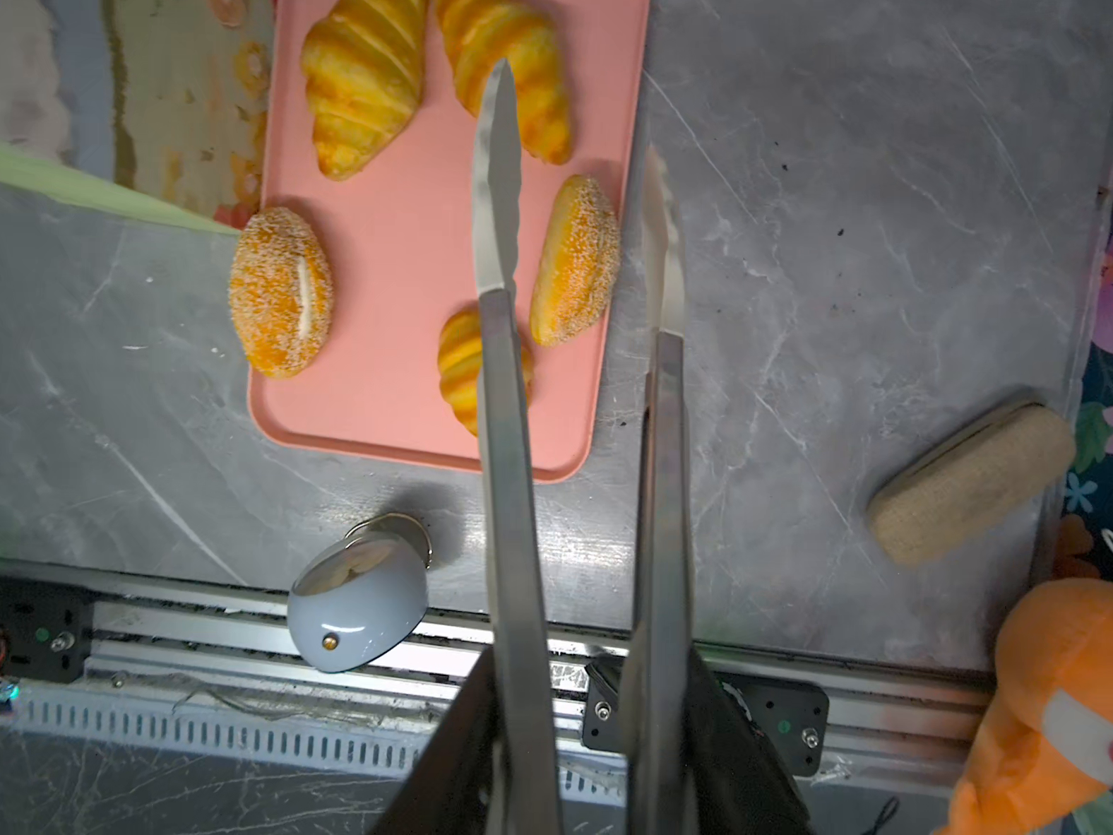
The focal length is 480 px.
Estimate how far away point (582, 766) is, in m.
0.39
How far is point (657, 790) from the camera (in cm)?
6.2
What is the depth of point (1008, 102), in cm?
37.1
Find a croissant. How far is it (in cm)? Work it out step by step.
Position in the image: (364, 47)
Edge pixels: (306, 83), (422, 83)
Span in pixels = 422 - 306 = 116 px
Actual span ≈ 7.7 cm
Depth = focal length · actual span / span in pixels = 480 · 7.7 / 116 = 31.9 cm
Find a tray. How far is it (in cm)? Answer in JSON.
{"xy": [364, 403], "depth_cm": 37.8}
